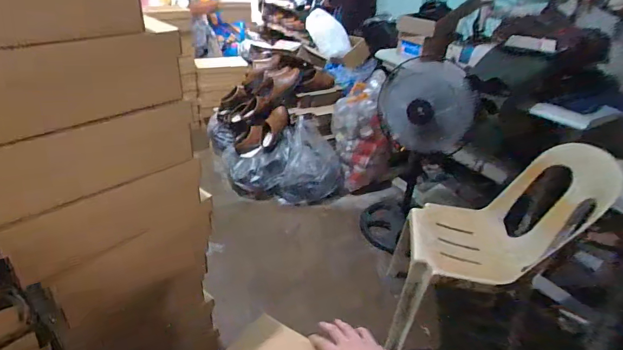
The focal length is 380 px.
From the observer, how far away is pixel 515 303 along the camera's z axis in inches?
43.70

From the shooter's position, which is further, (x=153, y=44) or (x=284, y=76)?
(x=284, y=76)

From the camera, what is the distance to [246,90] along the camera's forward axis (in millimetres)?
2118

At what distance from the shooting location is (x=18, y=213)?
0.613 m

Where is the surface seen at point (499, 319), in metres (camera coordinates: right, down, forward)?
(0.576, 0.443, 1.153)

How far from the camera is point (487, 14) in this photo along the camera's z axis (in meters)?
1.442

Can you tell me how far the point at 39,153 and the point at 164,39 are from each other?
27.7 cm

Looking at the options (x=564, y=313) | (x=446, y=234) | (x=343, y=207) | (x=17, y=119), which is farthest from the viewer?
(x=343, y=207)

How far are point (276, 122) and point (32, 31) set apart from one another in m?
1.476

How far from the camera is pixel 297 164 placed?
6.381 feet

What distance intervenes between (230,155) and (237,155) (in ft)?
0.177

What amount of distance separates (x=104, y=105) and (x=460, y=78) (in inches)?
49.40

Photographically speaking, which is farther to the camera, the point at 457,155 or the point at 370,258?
the point at 457,155

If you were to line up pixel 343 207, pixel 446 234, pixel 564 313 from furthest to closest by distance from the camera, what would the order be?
pixel 343 207 → pixel 564 313 → pixel 446 234

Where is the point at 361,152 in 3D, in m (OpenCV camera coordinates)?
(0.259, -0.116, 1.941)

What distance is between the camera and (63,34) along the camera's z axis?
1.886 ft

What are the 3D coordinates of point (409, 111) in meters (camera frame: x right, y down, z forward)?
(0.402, -0.262, 1.547)

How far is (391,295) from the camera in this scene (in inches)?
61.32

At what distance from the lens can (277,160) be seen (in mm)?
1937

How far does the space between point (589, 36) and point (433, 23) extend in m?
0.711

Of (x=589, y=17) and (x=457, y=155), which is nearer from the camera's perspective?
(x=589, y=17)

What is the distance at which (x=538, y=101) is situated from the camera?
132.9 cm

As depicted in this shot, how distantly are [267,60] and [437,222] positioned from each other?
4.255ft
